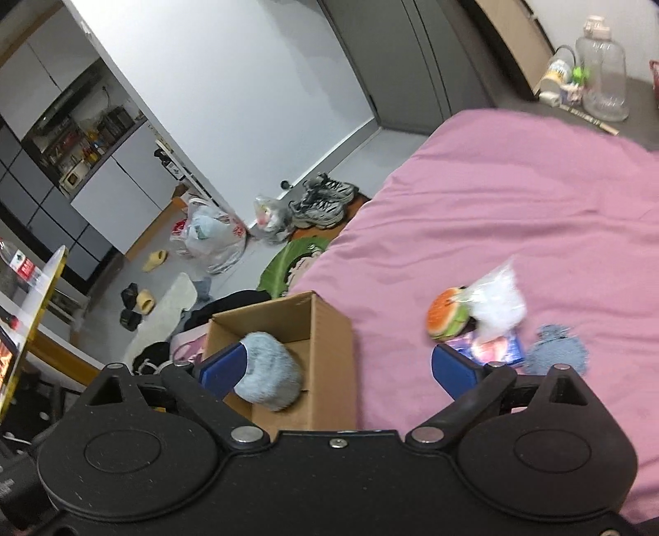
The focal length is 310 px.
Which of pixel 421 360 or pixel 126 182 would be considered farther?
pixel 126 182

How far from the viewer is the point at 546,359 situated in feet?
0.735

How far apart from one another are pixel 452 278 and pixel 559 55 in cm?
75.5

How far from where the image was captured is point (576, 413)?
0.168 feet

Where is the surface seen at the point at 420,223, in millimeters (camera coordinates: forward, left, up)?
(400, -110, 65)

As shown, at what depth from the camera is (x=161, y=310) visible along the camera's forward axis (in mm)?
1374

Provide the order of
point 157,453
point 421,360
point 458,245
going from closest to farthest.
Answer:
point 157,453
point 421,360
point 458,245

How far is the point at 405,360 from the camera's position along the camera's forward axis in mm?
314

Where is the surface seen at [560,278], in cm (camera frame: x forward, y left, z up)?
(27.2, -24.1, -0.8)

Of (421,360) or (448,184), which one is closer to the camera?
(421,360)

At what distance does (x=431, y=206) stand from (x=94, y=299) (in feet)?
9.117

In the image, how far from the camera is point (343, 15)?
1010mm

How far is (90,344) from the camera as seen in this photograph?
1634 mm

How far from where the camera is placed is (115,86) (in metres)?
1.644

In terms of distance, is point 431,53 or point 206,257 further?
point 206,257

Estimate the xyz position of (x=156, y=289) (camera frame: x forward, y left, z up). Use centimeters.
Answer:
(153.3, 104.0, -10.0)

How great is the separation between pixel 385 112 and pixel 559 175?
4.183 ft

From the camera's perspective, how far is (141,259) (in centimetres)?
189.0

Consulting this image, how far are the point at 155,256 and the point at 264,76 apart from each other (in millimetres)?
1257

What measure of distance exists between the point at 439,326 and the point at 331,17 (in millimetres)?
1448

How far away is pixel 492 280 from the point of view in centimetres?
25.3

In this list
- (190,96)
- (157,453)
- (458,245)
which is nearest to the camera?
(157,453)

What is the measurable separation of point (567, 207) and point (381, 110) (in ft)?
4.413
